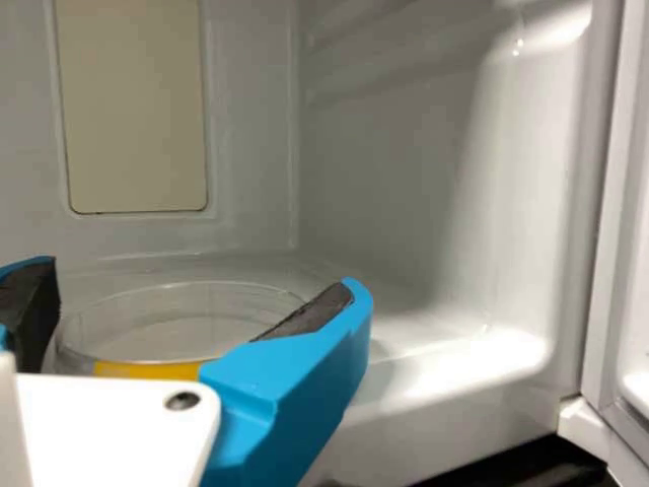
Weighing the surface at (536, 403) against the surface at (245, 160) for camera distance, the nearer is the surface at (536, 403).
Given the surface at (149, 60) and the surface at (554, 331), the farther one from the lens is the surface at (149, 60).
Between the surface at (526, 142) and the surface at (95, 121), the lens is nearest to the surface at (526, 142).
Measured from the camera, the surface at (604, 187) is 174 mm away.
A string stretched from the surface at (245, 160) to the surface at (95, 121) would measure 106 mm.
